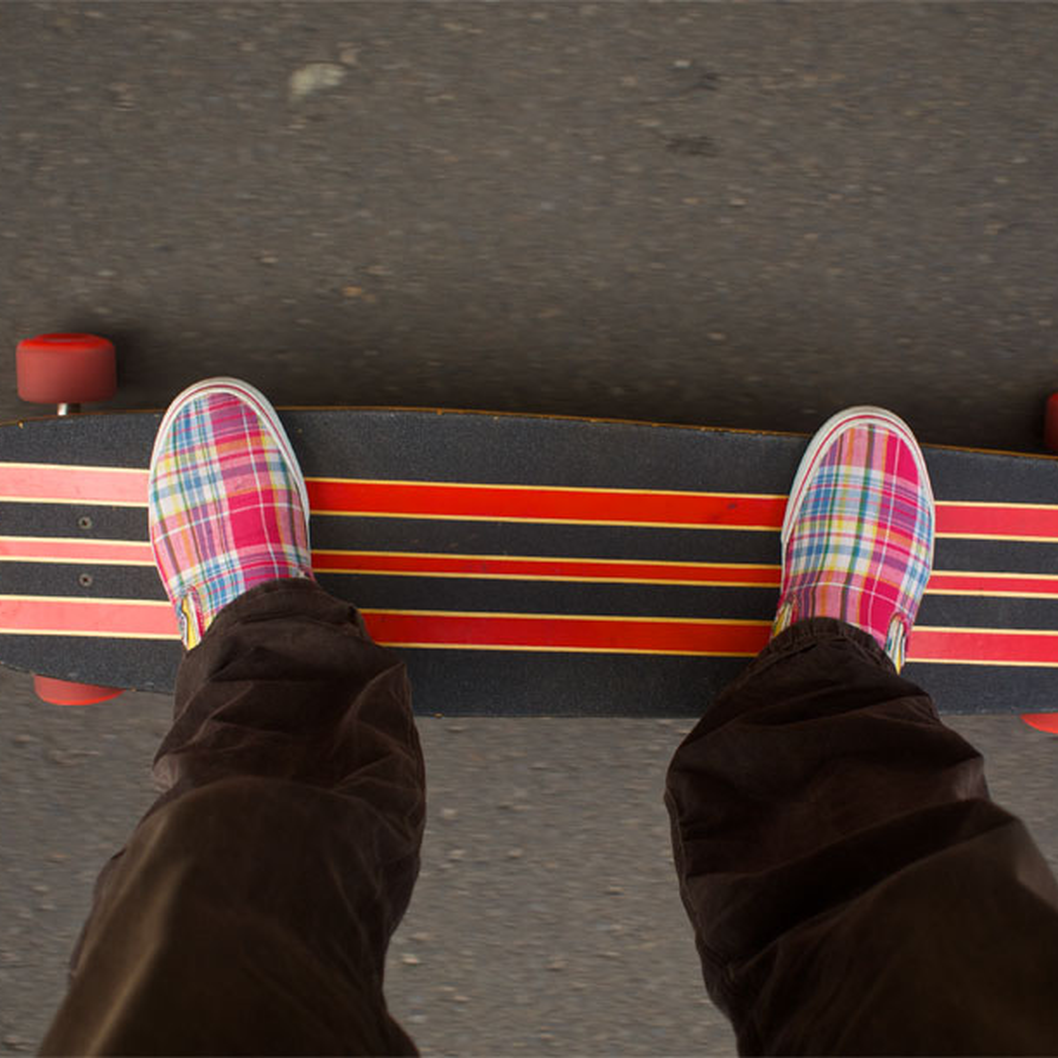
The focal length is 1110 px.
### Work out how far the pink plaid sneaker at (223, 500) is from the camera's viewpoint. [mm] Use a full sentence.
From the viewpoint of this photo, the pink plaid sneaker at (223, 500) is 734 mm away.

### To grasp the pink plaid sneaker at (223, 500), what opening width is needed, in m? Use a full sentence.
From the image, the width of the pink plaid sneaker at (223, 500) is estimated at 0.106 m.

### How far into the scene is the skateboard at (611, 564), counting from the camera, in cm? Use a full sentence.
The distance from the camera to the skateboard at (611, 564) is 76.6 cm.

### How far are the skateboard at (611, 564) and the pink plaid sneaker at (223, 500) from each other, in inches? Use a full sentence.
Going straight from the skateboard at (611, 564) to the pink plaid sneaker at (223, 500) covers 10.3 in.

